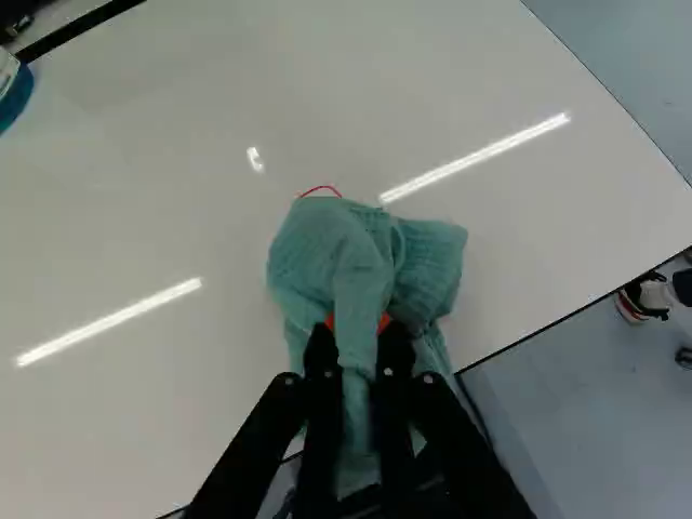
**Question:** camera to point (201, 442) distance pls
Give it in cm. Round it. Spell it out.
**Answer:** twenty-one centimetres

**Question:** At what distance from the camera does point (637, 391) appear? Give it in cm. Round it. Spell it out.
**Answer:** eighty-five centimetres

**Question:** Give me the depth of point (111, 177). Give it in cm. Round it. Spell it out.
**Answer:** twenty-eight centimetres

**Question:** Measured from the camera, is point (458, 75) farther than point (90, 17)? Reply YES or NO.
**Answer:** NO

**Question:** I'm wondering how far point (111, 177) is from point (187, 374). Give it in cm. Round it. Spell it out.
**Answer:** twenty-three centimetres

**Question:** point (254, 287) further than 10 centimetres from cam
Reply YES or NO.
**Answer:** YES

